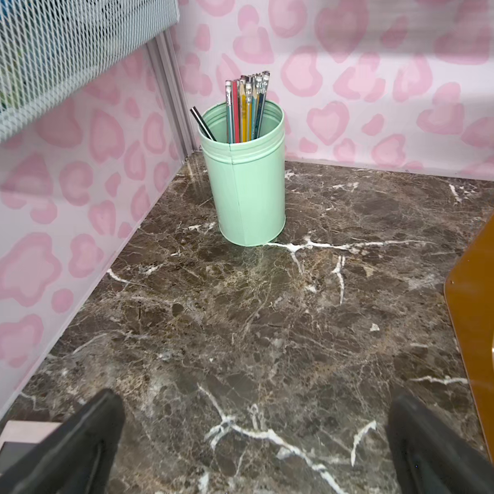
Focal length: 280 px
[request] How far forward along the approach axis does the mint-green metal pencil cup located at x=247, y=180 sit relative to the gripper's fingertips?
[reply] 25.6 centimeters
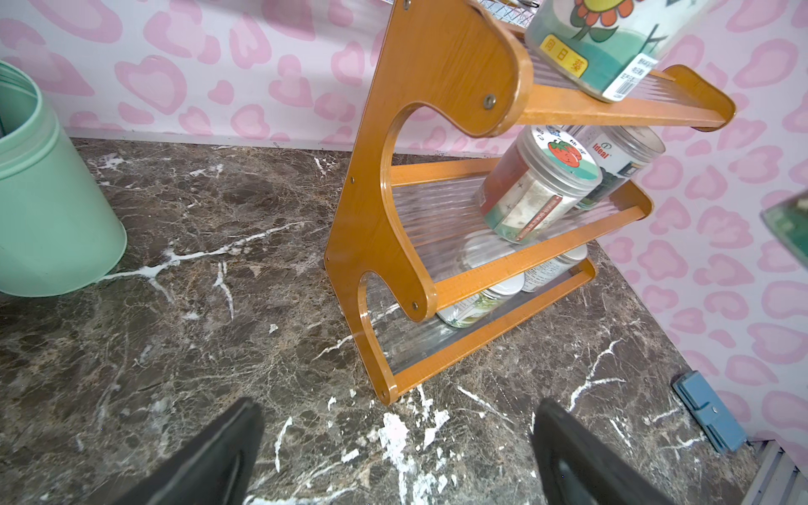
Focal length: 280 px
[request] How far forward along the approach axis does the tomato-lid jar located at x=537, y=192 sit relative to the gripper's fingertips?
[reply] 18.9 centimeters
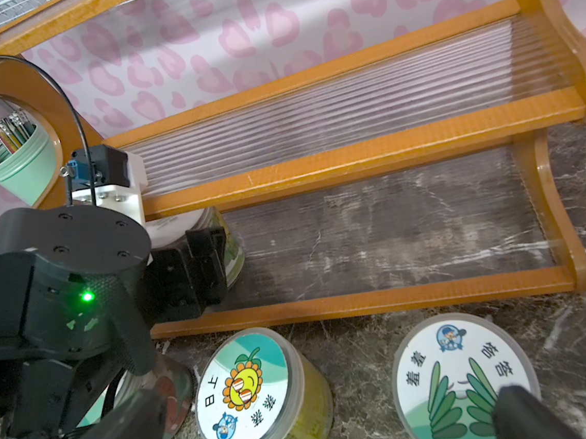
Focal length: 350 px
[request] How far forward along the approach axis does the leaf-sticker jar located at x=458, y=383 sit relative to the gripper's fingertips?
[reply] 8.5 centimeters
